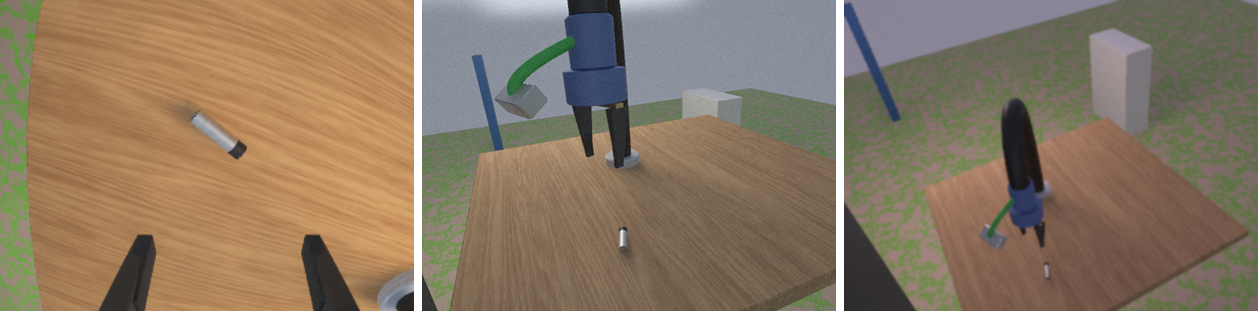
- Which is farther from the spot the photo was taken from, the point at (x=218, y=219) or the point at (x=219, y=125)?
- the point at (x=218, y=219)
- Please identify which of the point at (x=203, y=270) and the point at (x=287, y=125) is nearest the camera.
- the point at (x=287, y=125)
- I'd like the distance from the camera to the point at (x=344, y=134).
- 25.4 cm
- Looking at this photo, what's the depth of the battery located at (x=218, y=134)?
- 25.2 cm
- Pick the nearer of the point at (x=251, y=142) and the point at (x=395, y=252).
- the point at (x=251, y=142)
